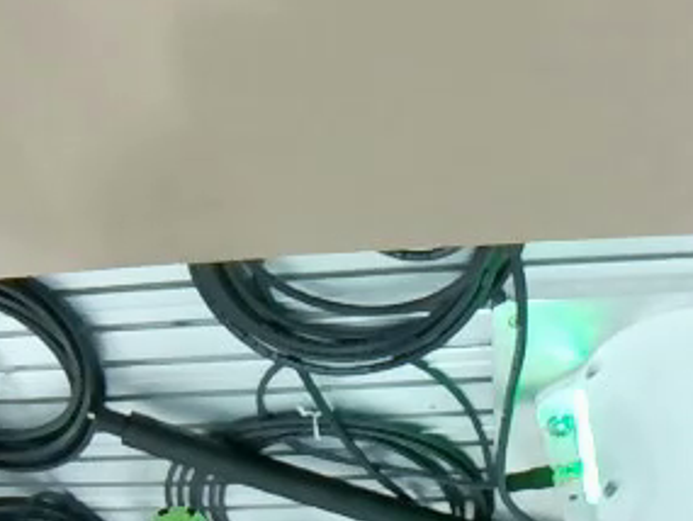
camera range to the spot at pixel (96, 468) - 61cm.
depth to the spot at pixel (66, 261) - 31cm.
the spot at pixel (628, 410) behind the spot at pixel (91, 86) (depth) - 19cm.
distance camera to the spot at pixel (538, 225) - 29cm.
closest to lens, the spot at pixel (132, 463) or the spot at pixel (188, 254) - The spot at pixel (188, 254).
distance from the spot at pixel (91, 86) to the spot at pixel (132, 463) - 40cm.
